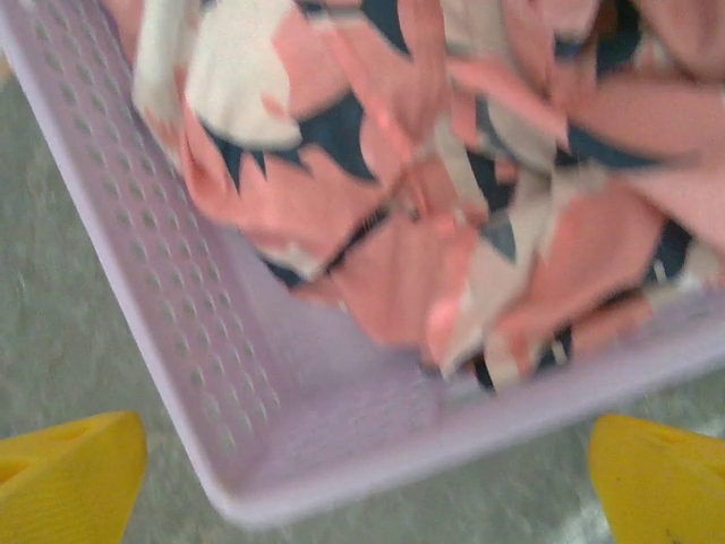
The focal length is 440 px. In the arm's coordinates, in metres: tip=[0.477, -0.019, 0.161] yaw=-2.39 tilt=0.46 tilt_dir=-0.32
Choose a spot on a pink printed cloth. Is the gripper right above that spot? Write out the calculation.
Pink printed cloth: at (453, 193)
Spot straight below the gripper: (420, 342)
Gap right in the picture: about 0.011 m
Gap up in the picture: about 0.065 m
Picture right, in the arm's axes = (cos(yaw), sin(yaw)) = (cos(-2.39), sin(-2.39)) = (-0.731, -0.683)
Picture up, in the arm's axes = (-sin(yaw), cos(yaw)) = (0.683, -0.731)
Move = gap right * picture right + gap up * picture up = 0.011 * (-0.731, -0.683) + 0.065 * (0.683, -0.731) = (0.036, -0.055) m
Target = tip + move = (0.477, -0.019) + (0.036, -0.055) = (0.513, -0.074) m
Distance to move = sqrt(0.036^2 + (-0.055)^2) = 0.066 m
Lined up (within 0.02 m)? 0.066 >= 0.02, so no
